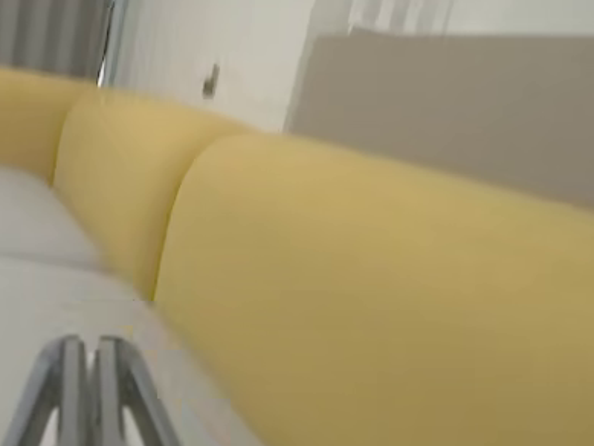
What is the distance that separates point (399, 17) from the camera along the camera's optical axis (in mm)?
1756

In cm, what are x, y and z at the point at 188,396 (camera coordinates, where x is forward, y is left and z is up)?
(93.8, 13.4, -22.0)

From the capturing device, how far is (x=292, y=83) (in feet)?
5.931

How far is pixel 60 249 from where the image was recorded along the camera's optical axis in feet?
5.043

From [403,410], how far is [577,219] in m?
0.248

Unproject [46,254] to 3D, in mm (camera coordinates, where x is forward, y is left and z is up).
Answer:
(1448, 496, -58)

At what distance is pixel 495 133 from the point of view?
123.5 centimetres

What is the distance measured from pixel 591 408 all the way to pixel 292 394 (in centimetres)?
41.2

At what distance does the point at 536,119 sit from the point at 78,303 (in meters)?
0.709

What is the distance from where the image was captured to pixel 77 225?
1.834 meters

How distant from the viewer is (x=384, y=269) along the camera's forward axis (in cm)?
86.1

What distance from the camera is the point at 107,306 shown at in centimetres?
119.8

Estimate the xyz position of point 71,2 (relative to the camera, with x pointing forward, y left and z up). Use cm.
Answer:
(342.7, 103.2, 103.4)

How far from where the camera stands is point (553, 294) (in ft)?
2.263

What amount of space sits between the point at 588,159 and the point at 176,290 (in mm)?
660

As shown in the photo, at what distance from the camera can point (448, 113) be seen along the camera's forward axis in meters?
1.335
